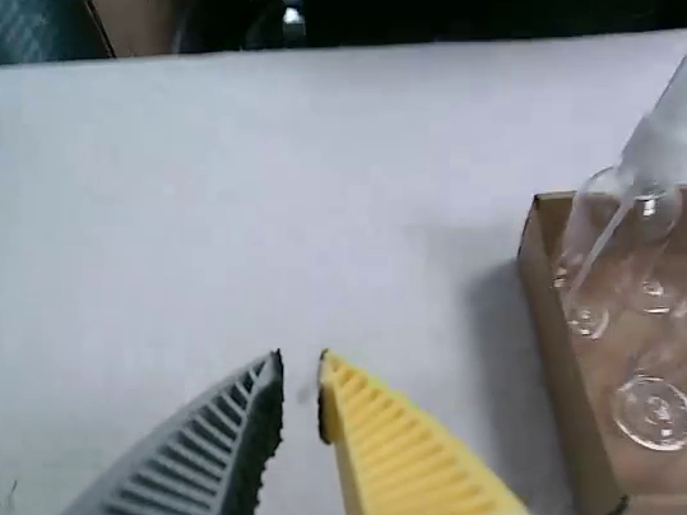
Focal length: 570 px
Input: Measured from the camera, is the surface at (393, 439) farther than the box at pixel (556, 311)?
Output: No
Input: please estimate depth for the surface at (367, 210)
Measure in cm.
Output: 37.3
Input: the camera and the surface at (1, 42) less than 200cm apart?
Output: Yes
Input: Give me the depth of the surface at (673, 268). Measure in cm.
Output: 32.9
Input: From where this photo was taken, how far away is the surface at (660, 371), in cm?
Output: 30.0
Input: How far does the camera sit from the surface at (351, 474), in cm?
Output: 9.7
